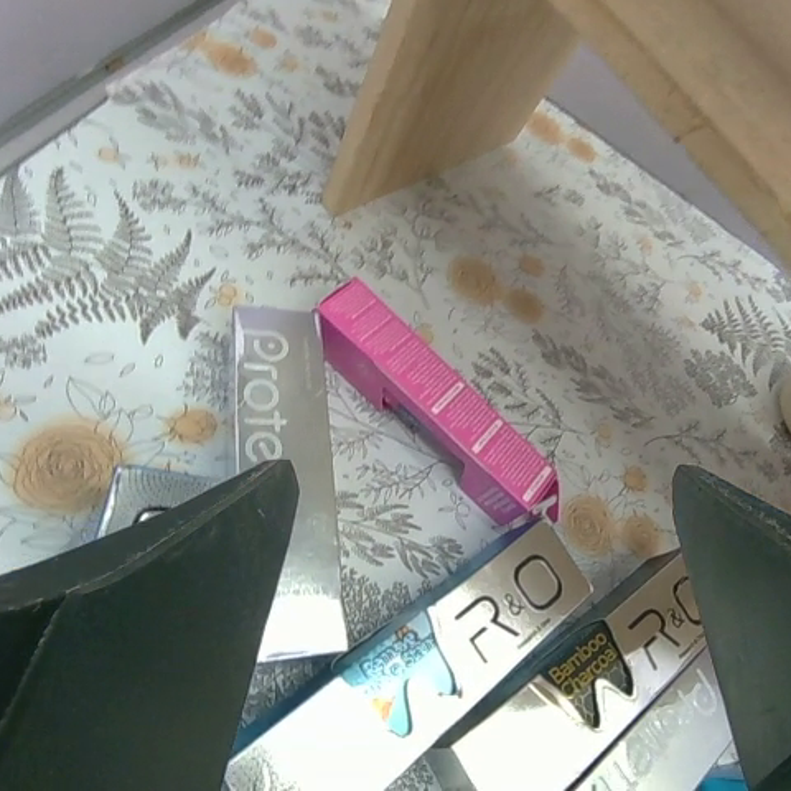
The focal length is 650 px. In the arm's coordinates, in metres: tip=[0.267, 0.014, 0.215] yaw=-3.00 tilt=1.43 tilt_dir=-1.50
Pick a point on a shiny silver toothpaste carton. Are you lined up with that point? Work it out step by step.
Shiny silver toothpaste carton: pixel (399, 691)
Going straight down, the gripper lands at: (310, 613)
Error right in the picture ≈ 0.043 m
Error up in the picture ≈ -0.027 m
Picture right, in the arm's axes = (cos(yaw), sin(yaw)) = (cos(-3.00), sin(-3.00)) = (-0.990, -0.141)
Picture up, in the arm's axes = (-sin(yaw), cos(yaw)) = (0.141, -0.990)
Move = error right × picture right + error up × picture up = 0.043 × (-0.990, -0.141) + (-0.027) × (0.141, -0.990) = (-0.046, 0.021) m
Target = tip + move = (0.267, 0.014) + (-0.046, 0.021) = (0.221, 0.035) m
Length of the move = √((-0.046)² + 0.021²) = 0.051 m
Lined up (within 0.02 m)? 0.051 ≥ 0.02, so no
